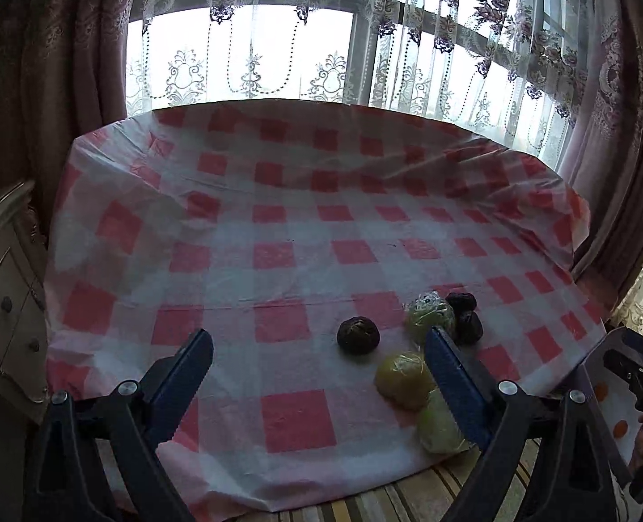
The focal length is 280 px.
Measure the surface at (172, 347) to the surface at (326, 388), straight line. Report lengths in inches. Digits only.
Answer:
6.2
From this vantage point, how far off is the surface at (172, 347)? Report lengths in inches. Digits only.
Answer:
9.5
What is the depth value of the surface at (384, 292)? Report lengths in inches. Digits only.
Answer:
13.2
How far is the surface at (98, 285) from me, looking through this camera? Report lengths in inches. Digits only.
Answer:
9.3
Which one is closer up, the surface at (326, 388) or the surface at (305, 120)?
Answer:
surface at (326, 388)
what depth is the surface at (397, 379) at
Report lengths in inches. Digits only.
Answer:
8.7
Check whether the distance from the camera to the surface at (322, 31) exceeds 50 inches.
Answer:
No.
